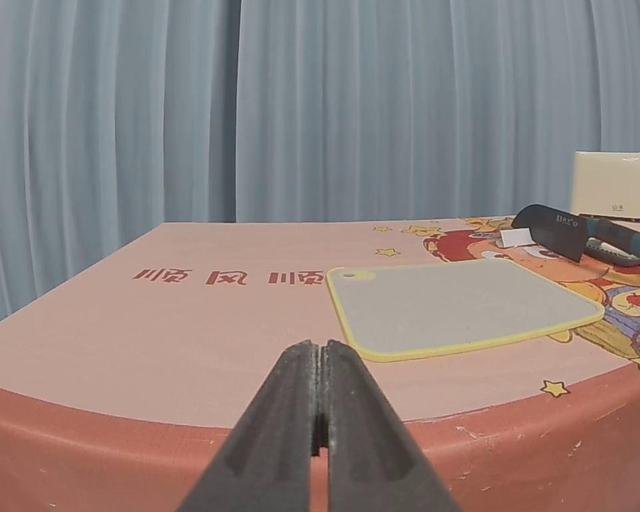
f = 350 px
quick q: the point at (550, 252) farther from cam than the point at (419, 215)? (Y/N)
N
depth of the point at (597, 367)
around 215 millimeters
Which sits further from the lens, the point at (355, 64) or the point at (453, 409)?
the point at (355, 64)
How much distance separates the camera from the point at (403, 135)?
around 1162 millimeters
Find the distance between the point at (490, 429) and the camera.
around 181 millimeters
Determine the distance from the point at (597, 367) to the point at (490, 429).
around 111 millimeters
Length of the straight line joining the point at (419, 215) and the point at (355, 64)?
around 599 millimeters
